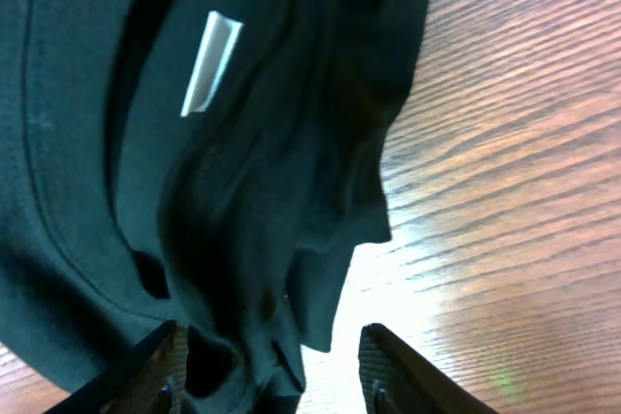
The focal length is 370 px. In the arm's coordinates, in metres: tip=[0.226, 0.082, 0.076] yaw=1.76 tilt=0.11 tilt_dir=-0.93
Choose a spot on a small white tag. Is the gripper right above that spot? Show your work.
Small white tag: pixel (204, 81)
Spot straight below the gripper: (288, 209)
Gap right in the picture ≈ -0.033 m
Gap up in the picture ≈ 0.052 m
Picture right, in the arm's axes = (cos(yaw), sin(yaw)) = (cos(1.76), sin(1.76)) = (-0.188, 0.982)
Picture up, in the arm's axes = (-sin(yaw), cos(yaw)) = (-0.982, -0.188)
Move = gap right * picture right + gap up * picture up = -0.033 * (-0.188, 0.982) + 0.052 * (-0.982, -0.188) = (-0.045, -0.042) m
Target = tip + move = (0.226, 0.082) + (-0.045, -0.042) = (0.181, 0.040) m
Length of the move = sqrt((-0.045)^2 + (-0.042)^2) = 0.062 m
Lined up (within 0.02 m)? 0.062 >= 0.02, so no
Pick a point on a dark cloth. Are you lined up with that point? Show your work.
Dark cloth: pixel (33, 97)
Spot straight below the gripper: (288, 209)
Gap right in the picture ≈ -0.111 m
Gap up in the picture ≈ 0.044 m
Picture right, in the arm's axes = (cos(yaw), sin(yaw)) = (cos(1.76), sin(1.76)) = (-0.188, 0.982)
Picture up, in the arm's axes = (-sin(yaw), cos(yaw)) = (-0.982, -0.188)
Move = gap right * picture right + gap up * picture up = -0.111 * (-0.188, 0.982) + 0.044 * (-0.982, -0.188) = (-0.022, -0.117) m
Target = tip + move = (0.226, 0.082) + (-0.022, -0.117) = (0.204, -0.035) m
Length of the move = sqrt((-0.022)^2 + (-0.117)^2) = 0.119 m
Lined up (within 0.02 m)? 0.119 >= 0.02, so no
